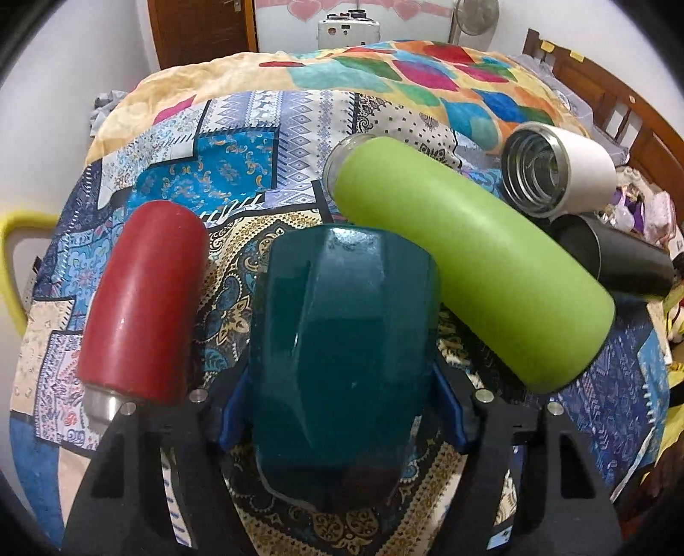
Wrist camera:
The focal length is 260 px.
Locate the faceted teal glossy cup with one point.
x=342, y=355
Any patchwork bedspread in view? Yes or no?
Yes.
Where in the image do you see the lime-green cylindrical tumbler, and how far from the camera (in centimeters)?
x=470, y=265, 10.3 cm
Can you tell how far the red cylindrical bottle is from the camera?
The red cylindrical bottle sits 9.3 cm from the camera.
